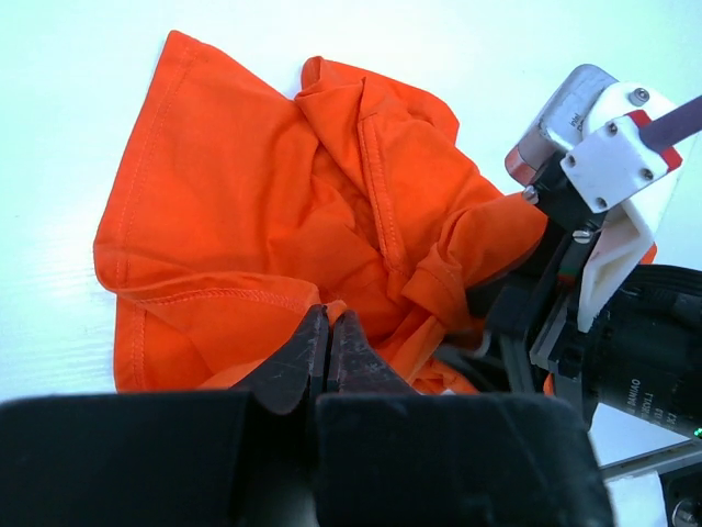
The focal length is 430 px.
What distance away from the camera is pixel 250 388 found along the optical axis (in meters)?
0.080

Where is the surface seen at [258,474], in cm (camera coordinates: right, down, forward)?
(-1.1, 2.3, 4.9)

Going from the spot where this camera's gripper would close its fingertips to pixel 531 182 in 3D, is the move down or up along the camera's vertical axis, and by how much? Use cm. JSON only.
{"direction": "up", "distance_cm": 4.5}

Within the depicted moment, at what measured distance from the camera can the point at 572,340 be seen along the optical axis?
0.158 m

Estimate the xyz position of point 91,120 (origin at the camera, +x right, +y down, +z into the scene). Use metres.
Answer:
(-0.170, -0.097, 0.275)

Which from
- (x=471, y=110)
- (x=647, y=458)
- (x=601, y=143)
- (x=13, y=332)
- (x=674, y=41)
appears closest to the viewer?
(x=601, y=143)

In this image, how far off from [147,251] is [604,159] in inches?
10.21

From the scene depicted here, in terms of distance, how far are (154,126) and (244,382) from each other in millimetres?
257

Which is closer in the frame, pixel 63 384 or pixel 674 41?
pixel 63 384

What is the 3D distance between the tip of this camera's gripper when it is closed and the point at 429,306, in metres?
0.117

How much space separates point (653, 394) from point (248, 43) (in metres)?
0.317

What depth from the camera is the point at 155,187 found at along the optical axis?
11.09 inches

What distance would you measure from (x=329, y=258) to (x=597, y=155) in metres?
0.202

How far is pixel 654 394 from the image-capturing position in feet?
0.518

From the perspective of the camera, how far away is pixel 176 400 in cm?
3.5

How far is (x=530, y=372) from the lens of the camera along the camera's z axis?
0.566ft

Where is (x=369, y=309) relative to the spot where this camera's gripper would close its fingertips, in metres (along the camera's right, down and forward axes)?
(0.017, 0.012, 0.156)

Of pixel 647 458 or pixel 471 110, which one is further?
pixel 647 458

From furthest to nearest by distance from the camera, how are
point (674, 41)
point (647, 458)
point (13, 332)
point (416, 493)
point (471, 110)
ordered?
point (674, 41), point (647, 458), point (471, 110), point (13, 332), point (416, 493)

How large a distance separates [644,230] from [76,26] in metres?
0.339

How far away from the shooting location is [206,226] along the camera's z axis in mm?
289

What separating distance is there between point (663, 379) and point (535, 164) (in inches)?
3.69

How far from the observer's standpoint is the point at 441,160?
31.9 cm

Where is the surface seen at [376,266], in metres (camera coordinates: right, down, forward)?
(0.016, -0.003, 0.306)

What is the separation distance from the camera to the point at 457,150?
32.6 centimetres

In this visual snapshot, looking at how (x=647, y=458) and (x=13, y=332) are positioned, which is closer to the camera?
(x=13, y=332)

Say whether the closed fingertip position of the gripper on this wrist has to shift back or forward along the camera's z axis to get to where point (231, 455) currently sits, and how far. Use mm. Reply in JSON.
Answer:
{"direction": "back", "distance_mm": 113}
